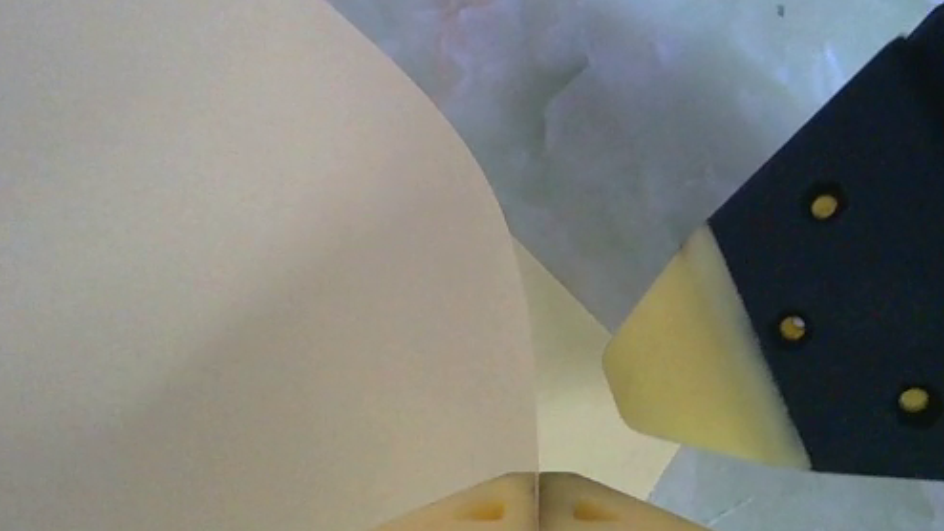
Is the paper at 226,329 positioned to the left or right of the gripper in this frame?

Left.

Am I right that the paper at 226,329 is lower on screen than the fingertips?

No.

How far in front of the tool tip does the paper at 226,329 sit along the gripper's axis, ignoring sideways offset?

Approx. 37 mm.

